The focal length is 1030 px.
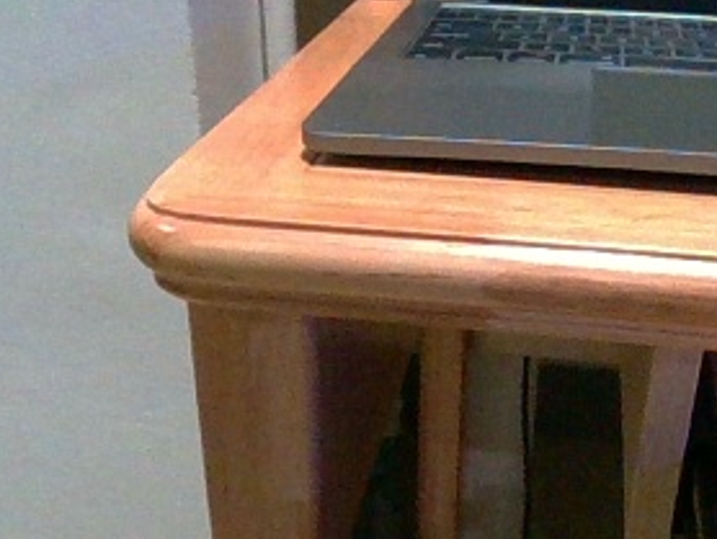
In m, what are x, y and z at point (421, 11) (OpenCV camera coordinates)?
(0.029, -0.115, 0.483)

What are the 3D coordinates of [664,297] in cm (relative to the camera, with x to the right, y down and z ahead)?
(7.9, 0.7, 26.2)

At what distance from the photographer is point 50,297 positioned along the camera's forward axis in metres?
0.672

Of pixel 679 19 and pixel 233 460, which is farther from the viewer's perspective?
pixel 679 19

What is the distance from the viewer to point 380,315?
0.945 feet

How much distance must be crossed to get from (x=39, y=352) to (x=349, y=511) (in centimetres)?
37.5

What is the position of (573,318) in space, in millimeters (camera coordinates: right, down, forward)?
(57, 13, 268)

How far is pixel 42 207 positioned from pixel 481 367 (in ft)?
1.396

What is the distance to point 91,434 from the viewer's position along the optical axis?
0.713 meters

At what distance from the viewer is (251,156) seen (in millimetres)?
335

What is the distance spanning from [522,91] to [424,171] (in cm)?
6.8

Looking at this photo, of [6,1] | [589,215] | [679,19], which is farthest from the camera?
[6,1]

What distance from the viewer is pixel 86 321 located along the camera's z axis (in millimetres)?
674

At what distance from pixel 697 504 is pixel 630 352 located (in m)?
0.053

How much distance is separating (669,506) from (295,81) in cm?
22.2

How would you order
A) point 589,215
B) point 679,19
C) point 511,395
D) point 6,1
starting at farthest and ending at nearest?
point 511,395 → point 6,1 → point 679,19 → point 589,215

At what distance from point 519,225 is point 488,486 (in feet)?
2.478

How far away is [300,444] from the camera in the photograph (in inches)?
12.90

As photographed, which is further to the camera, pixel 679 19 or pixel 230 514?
pixel 679 19

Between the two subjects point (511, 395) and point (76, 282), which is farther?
point (511, 395)

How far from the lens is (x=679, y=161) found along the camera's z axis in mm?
304

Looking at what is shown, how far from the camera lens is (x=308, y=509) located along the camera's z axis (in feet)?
1.112

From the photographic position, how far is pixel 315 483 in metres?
0.337
